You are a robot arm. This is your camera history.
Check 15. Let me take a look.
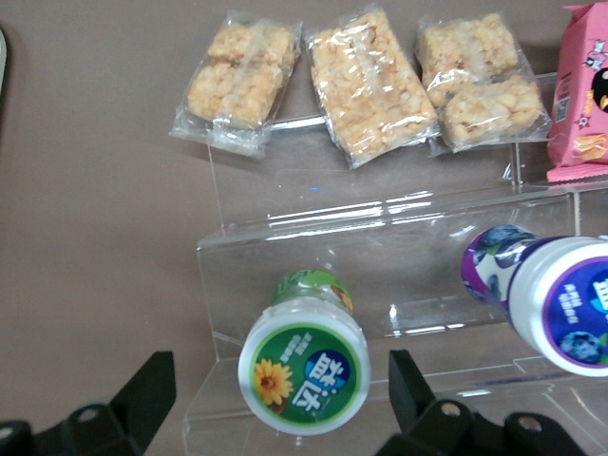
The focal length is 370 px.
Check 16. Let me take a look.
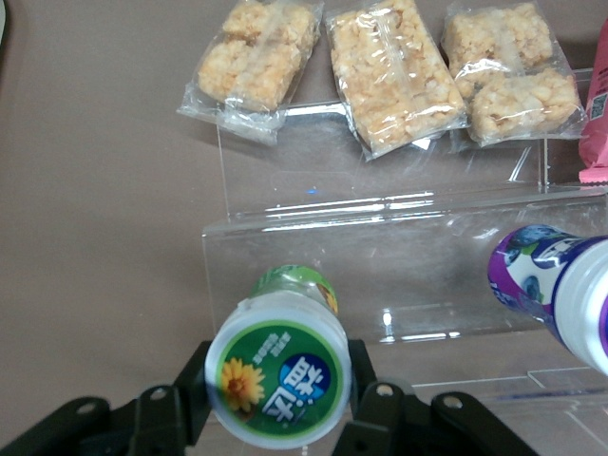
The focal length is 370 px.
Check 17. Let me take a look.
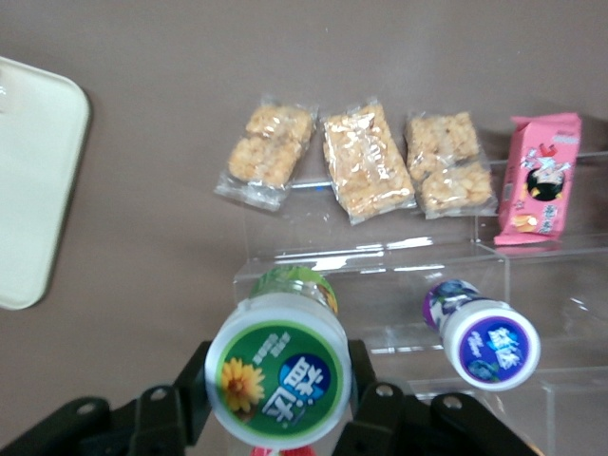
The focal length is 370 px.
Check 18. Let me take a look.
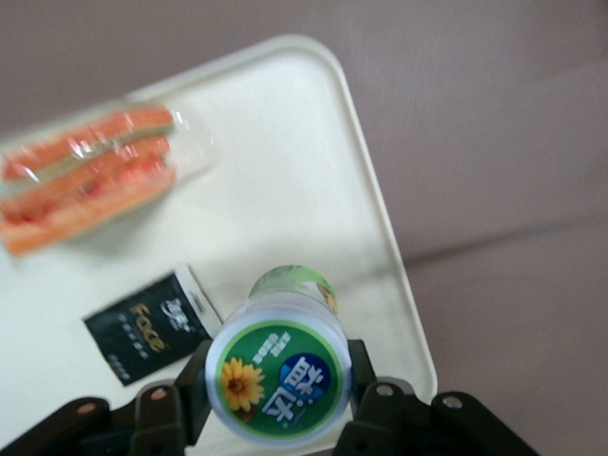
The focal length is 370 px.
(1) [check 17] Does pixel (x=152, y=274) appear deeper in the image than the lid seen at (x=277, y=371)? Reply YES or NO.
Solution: YES.
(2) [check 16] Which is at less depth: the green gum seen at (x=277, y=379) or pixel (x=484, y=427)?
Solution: pixel (x=484, y=427)
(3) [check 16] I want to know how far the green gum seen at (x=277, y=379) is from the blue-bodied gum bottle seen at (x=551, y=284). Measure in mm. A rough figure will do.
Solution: 115
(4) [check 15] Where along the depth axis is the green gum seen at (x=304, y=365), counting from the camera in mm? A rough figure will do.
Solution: 148
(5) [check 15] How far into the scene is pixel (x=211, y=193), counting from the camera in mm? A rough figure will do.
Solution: 315
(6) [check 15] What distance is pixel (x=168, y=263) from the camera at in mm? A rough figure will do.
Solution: 322
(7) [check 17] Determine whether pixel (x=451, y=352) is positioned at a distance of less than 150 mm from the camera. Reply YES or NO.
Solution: NO.
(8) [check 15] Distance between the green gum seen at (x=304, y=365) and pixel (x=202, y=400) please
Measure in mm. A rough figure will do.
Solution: 82
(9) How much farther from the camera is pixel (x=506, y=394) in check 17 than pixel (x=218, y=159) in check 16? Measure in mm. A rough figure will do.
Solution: 107
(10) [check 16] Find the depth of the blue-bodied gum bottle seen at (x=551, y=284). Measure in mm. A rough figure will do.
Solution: 147
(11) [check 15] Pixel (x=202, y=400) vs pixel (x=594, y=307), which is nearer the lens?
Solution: pixel (x=594, y=307)
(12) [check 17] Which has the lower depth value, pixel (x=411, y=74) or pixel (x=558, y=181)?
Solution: pixel (x=558, y=181)
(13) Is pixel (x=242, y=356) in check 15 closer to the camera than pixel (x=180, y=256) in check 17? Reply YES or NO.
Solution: YES.
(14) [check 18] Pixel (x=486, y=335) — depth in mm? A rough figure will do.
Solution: 250
